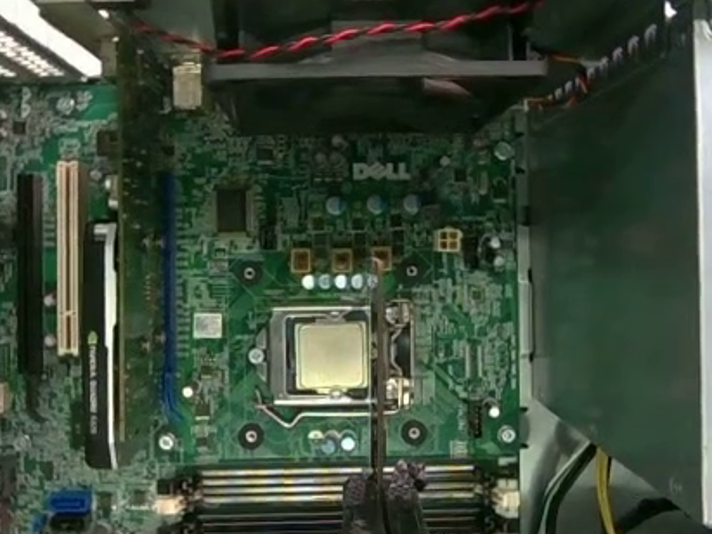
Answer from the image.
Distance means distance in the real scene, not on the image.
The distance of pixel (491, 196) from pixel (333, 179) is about 7.4 centimetres.
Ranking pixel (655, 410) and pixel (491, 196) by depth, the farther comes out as pixel (491, 196).
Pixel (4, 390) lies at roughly 31.0 centimetres from the camera.
